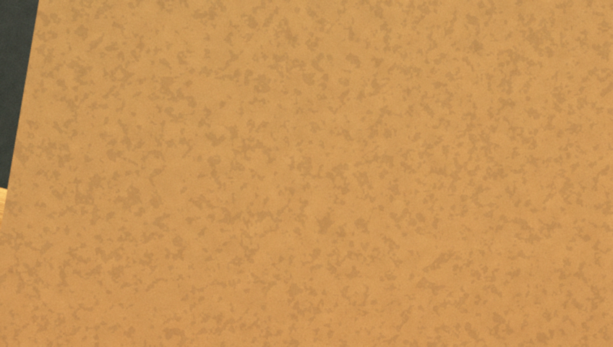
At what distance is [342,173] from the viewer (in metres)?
0.29

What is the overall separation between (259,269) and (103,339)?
4.6 cm

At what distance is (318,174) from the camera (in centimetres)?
29.4

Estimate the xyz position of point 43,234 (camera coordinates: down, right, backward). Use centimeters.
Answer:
(1.6, -7.0, -28.6)

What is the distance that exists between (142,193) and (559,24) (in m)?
0.12

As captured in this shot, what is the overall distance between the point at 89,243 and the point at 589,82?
0.14 metres

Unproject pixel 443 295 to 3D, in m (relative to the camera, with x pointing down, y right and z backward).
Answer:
(0.034, 0.039, -0.304)

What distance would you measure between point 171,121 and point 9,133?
2.47 m

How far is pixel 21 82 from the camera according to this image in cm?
264.2

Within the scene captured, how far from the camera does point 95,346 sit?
293 millimetres

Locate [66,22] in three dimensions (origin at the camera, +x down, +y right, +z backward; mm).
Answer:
(-39, -62, -279)

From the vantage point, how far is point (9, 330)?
289 mm

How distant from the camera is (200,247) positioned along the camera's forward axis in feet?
0.96

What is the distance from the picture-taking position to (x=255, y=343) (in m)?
0.30

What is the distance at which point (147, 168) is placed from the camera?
287 millimetres

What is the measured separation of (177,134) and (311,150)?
0.04m

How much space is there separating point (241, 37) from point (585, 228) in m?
0.11

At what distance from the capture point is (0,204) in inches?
31.53
